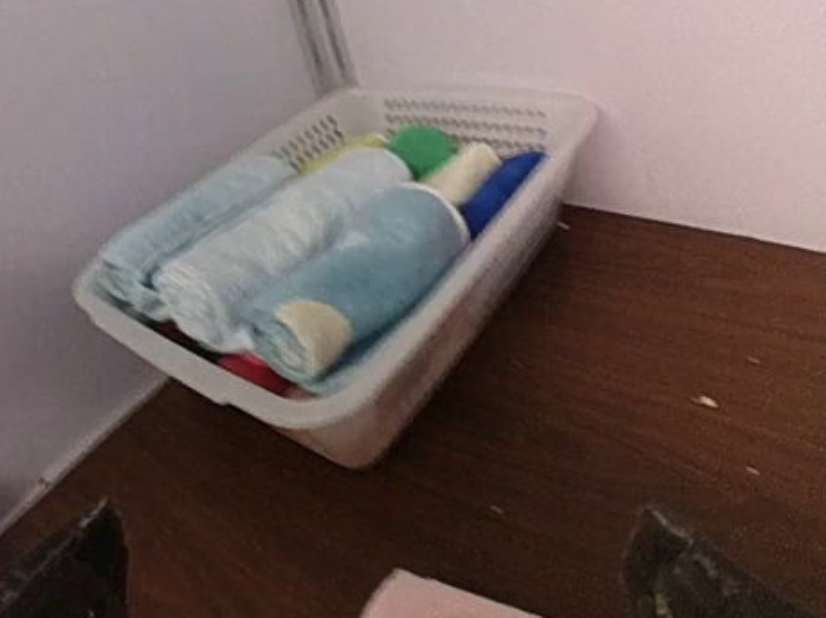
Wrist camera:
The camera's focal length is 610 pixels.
**Question:** Of the pink towel located at (413, 613) and the light blue towel located at (249, 181), which one is closer to the gripper's fingertips?
A) the pink towel
B) the light blue towel
**Answer:** A)

**Question:** which way do i move the gripper sideways to line up with the white basket located at (518, 127)?
A) right
B) left
**Answer:** A)

**Question:** With respect to the pink towel located at (413, 613), where is the white basket located at (518, 127) in depth from the camera: closer or farther?
A) closer
B) farther
**Answer:** B)

